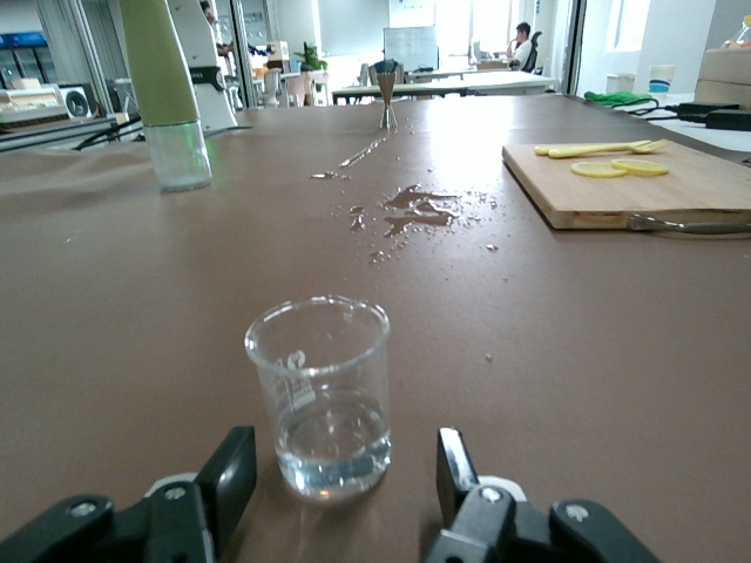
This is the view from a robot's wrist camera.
To point right at the cup located at (317, 348), I need to shift 0.016m left and 0.026m up.
The gripper's remaining advance to be level with the cup located at (317, 348) is 0.044m.
